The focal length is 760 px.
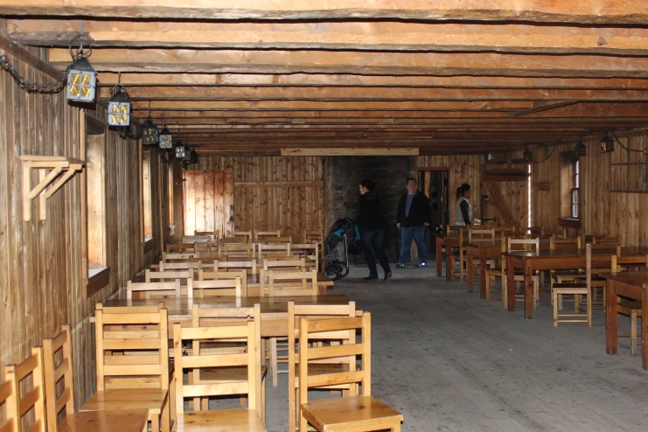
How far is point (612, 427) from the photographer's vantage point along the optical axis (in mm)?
5366

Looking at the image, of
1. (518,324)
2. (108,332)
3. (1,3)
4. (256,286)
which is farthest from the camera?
(518,324)

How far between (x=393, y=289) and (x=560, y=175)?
4362 mm

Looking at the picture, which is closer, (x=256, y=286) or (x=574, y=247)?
(x=256, y=286)

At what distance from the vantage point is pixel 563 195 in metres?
14.5

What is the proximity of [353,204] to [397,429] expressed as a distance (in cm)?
1312

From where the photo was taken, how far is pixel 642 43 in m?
4.88

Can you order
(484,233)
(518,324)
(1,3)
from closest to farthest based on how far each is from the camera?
1. (1,3)
2. (518,324)
3. (484,233)

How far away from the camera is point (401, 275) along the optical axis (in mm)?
14455

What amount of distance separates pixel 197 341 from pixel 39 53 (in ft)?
6.94

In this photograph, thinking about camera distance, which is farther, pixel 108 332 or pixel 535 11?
pixel 108 332

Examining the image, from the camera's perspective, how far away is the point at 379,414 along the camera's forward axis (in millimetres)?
4238

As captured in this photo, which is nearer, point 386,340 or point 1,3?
point 1,3

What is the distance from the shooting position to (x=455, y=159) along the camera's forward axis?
17977 millimetres

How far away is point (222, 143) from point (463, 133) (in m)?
4.25

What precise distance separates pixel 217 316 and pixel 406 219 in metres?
10.4

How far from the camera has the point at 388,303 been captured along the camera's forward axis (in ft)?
36.0

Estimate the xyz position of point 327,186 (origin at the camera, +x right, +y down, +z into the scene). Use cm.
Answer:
(8, -67, 1734)

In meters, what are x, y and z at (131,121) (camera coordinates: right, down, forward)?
(-2.04, -1.00, 8.04)

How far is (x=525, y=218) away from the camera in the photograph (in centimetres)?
1667

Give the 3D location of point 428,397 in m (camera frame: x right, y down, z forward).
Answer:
(0.85, 1.47, 6.16)

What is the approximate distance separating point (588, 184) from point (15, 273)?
11.1 m

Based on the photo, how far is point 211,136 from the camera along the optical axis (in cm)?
1170
